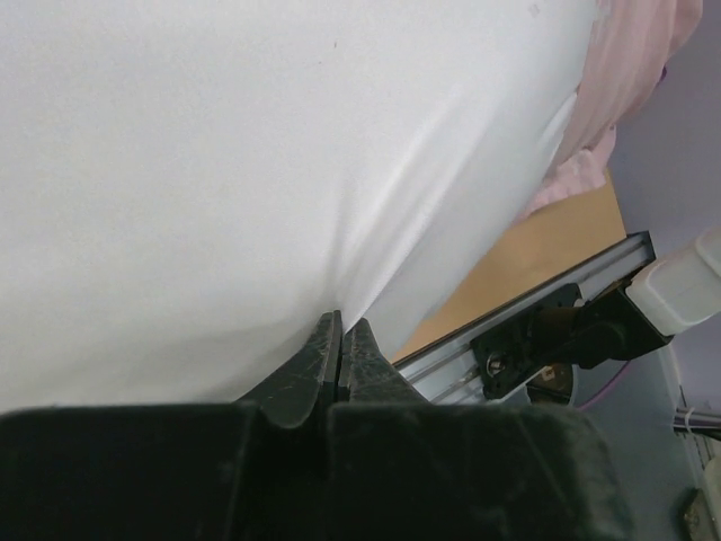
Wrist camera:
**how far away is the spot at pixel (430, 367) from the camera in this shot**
42.8 centimeters

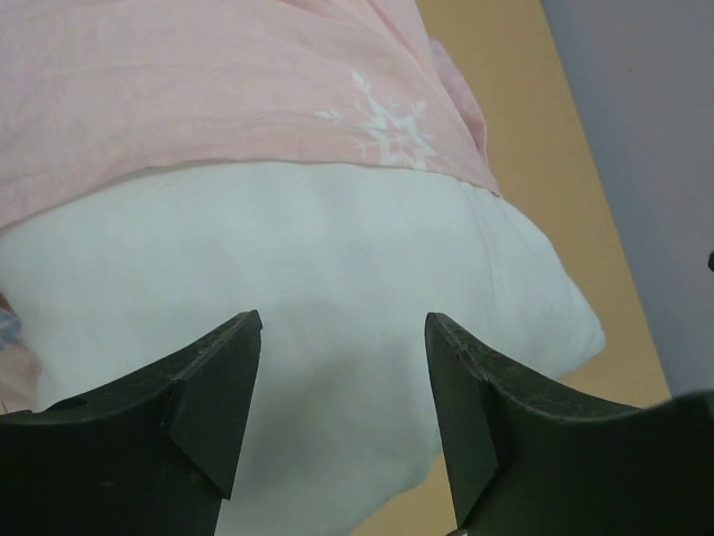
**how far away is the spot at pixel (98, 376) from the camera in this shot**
15.3 centimeters

